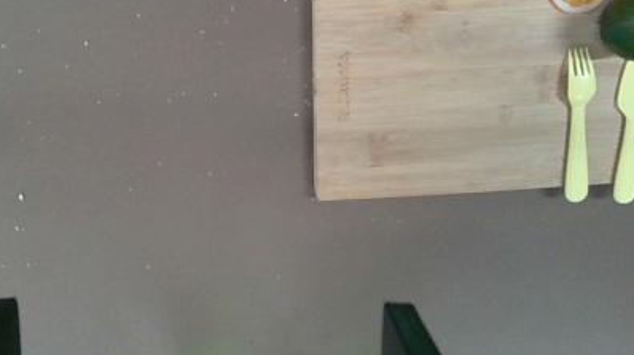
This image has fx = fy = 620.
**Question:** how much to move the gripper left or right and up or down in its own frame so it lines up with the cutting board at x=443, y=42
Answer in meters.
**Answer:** right 0.189; up 0.060

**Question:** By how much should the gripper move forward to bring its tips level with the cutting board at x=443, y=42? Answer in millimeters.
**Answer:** 393

